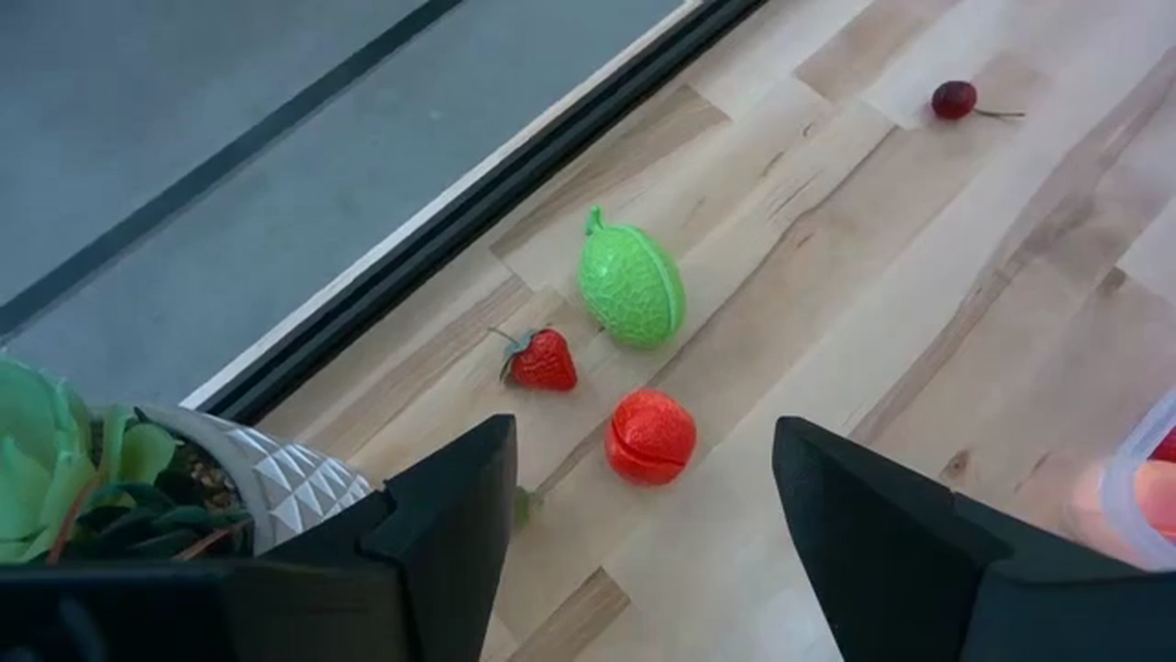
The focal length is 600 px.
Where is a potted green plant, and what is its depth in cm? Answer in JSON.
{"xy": [113, 469], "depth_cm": 16.7}
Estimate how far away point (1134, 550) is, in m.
0.225
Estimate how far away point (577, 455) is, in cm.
31.1
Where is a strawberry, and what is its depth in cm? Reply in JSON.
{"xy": [541, 361], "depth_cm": 30.2}
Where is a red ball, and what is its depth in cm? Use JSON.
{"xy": [651, 434], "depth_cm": 27.4}
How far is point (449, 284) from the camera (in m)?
0.351
